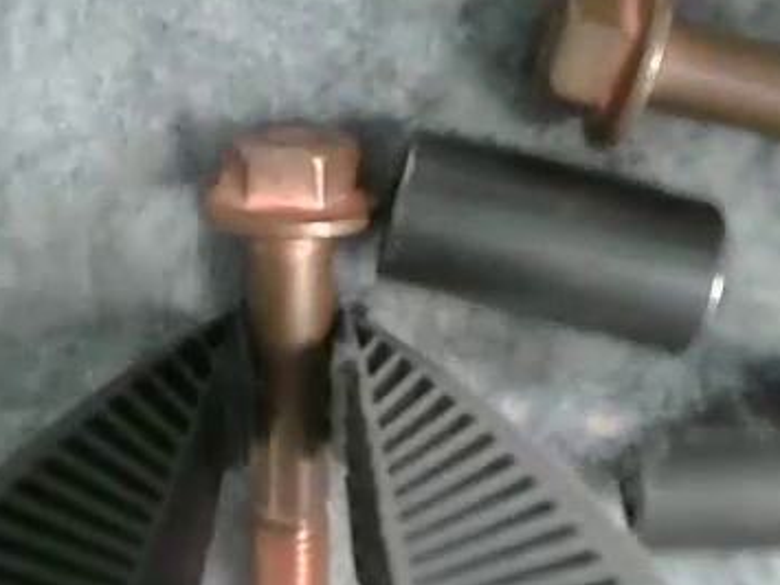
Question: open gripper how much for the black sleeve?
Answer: About 1.7 centimeters.

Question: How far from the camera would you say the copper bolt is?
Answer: Estimated at 11.1 centimeters.

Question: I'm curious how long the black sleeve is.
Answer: Estimated 3.4 centimeters.

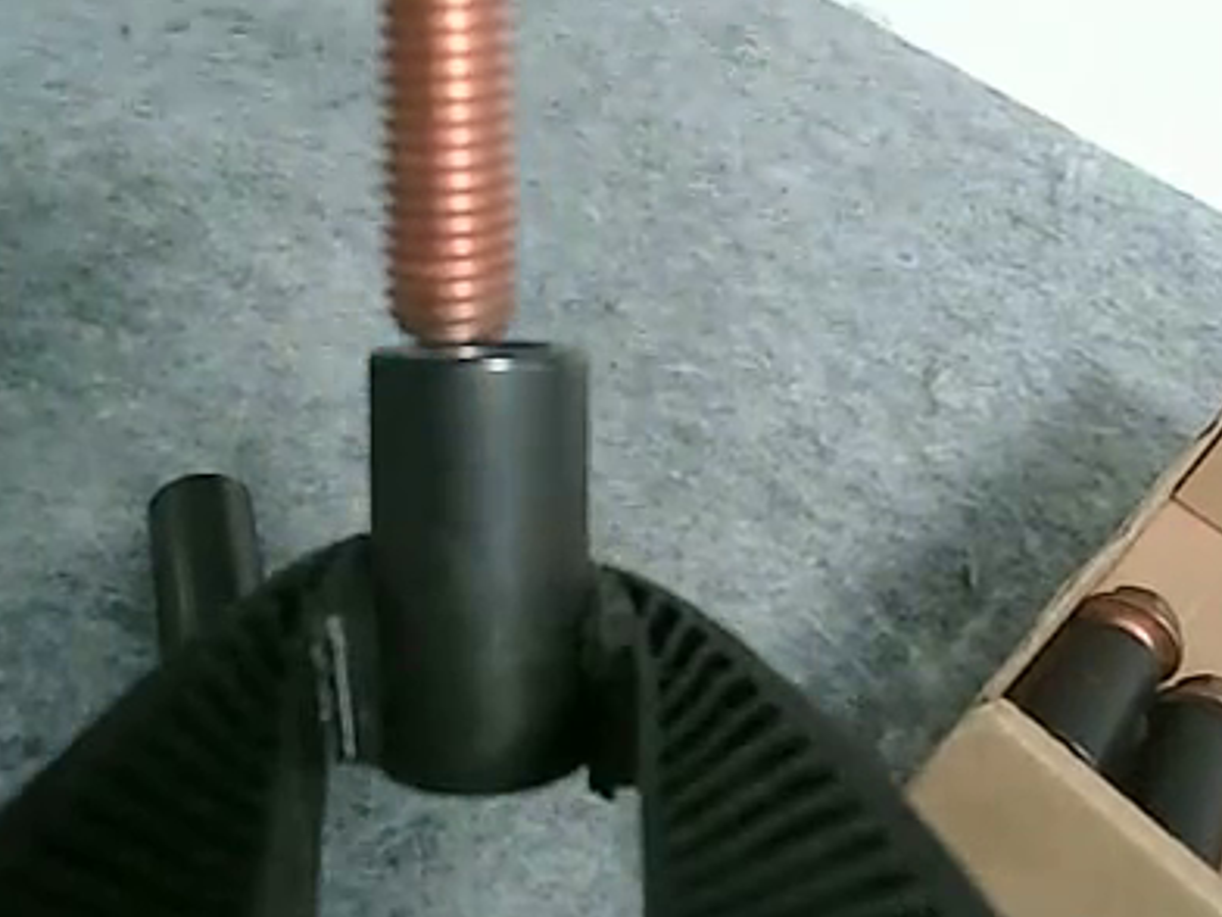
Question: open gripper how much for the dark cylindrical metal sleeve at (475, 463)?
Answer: About 1.7 centimeters.

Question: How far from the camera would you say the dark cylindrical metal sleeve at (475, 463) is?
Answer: Estimated at 10.5 centimeters.

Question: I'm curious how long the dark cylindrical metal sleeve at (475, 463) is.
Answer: Estimated 3.4 centimeters.

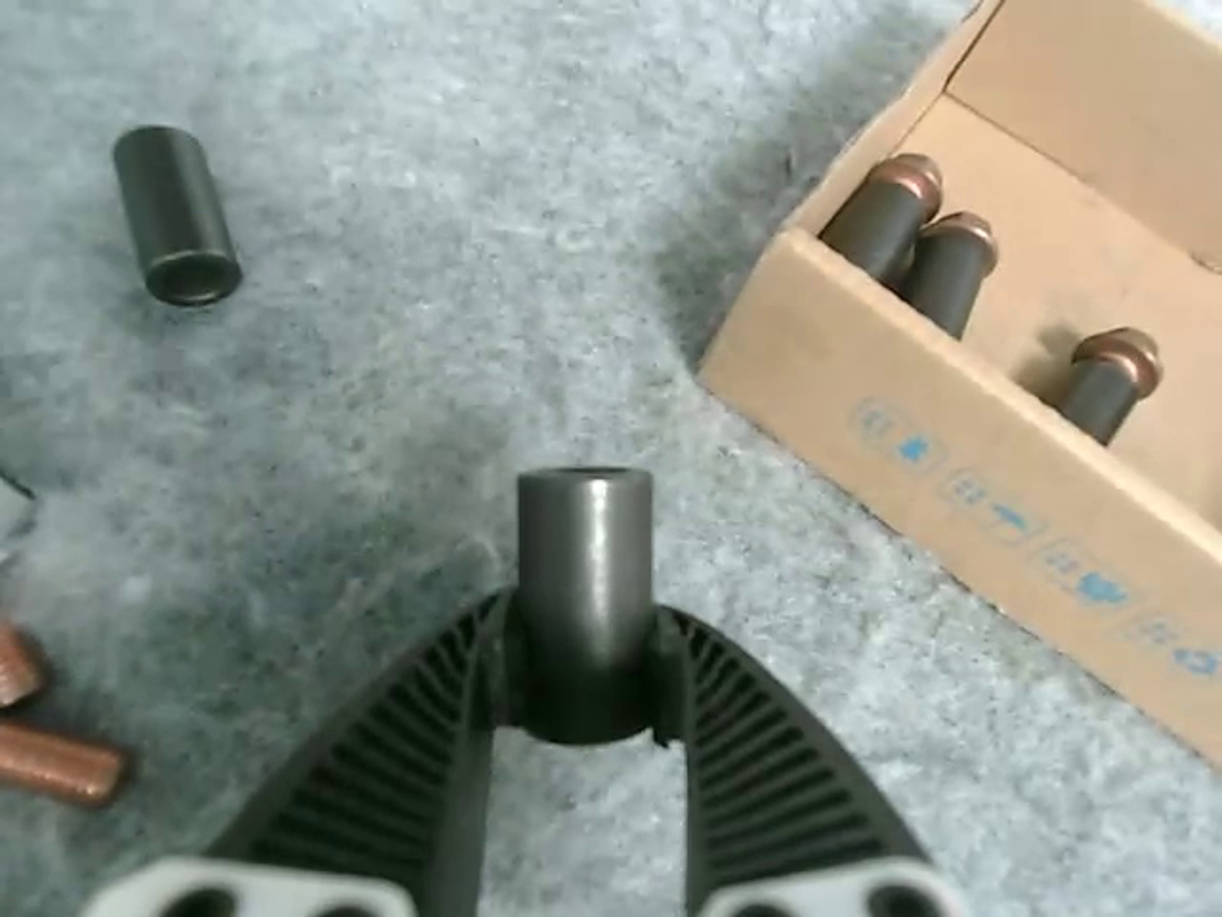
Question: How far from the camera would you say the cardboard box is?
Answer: Estimated at 16.5 centimeters.

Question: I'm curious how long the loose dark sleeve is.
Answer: Estimated 3.8 centimeters.

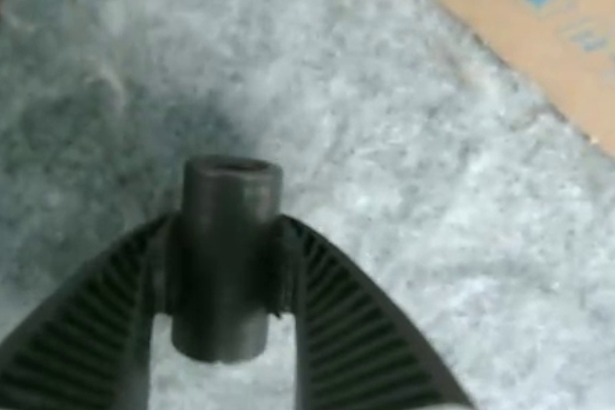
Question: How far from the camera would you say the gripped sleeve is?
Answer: Estimated at 10.7 centimeters.

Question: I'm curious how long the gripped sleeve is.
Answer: Estimated 3.6 centimeters.

